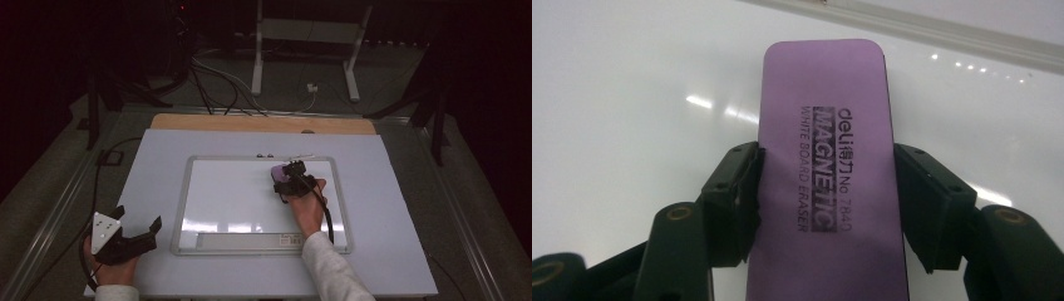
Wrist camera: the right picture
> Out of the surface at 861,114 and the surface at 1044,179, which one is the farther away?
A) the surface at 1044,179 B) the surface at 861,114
A
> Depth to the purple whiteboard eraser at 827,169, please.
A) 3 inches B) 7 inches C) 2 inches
A
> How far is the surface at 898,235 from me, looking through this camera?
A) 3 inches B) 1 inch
A
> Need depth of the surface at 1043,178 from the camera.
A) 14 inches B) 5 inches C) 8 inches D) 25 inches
B
